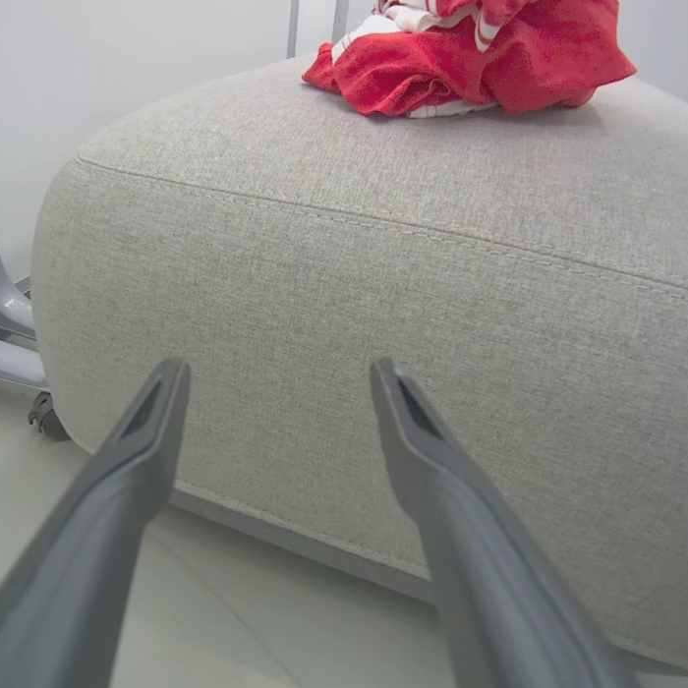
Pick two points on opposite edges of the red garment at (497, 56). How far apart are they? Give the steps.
Physical span ≈ 18.5 cm
Edges: (316, 59), (623, 54)
Span in the image = √((623 - 316)² + (59 - 54)²) = 307 px
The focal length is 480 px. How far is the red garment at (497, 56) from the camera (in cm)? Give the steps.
Distance from the camera = focal length · physical span / span in the image = 480 · 18.5 / 307 = 28.9 cm
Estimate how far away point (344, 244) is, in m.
0.234
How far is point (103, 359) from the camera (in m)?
0.308
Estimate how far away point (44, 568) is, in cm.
6.1
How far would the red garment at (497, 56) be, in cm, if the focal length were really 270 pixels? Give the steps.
Distance from the camera = focal length · physical span / span in the image = 270 · 18.5 / 307 = 16.3 cm
